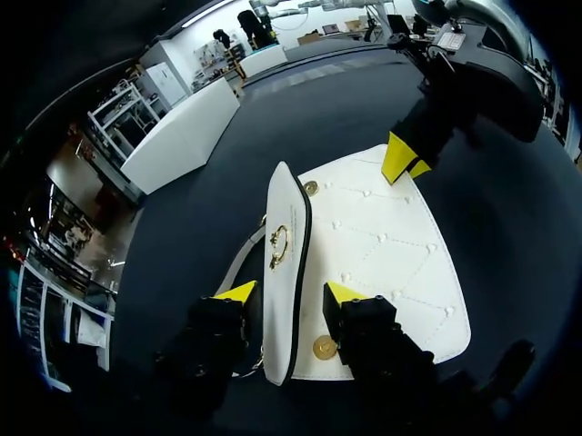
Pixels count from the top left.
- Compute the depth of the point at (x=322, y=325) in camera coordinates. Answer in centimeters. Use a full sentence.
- Seen from the camera, the point at (x=322, y=325) lies at a depth of 11.8 centimeters.
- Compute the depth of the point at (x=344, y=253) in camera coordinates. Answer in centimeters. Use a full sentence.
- Seen from the camera, the point at (x=344, y=253) lies at a depth of 14.2 centimeters.
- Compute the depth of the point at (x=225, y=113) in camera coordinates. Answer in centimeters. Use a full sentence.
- Seen from the camera, the point at (x=225, y=113) lies at a depth of 55.3 centimeters.
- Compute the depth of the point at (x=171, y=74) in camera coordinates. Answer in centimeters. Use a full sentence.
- Seen from the camera, the point at (x=171, y=74) lies at a depth of 299.3 centimeters.
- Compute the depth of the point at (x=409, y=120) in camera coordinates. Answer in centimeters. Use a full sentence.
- Seen from the camera, the point at (x=409, y=120) lies at a depth of 12.2 centimeters.
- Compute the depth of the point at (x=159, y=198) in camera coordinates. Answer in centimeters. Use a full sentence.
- Seen from the camera, the point at (x=159, y=198) lies at a depth of 46.4 centimeters.
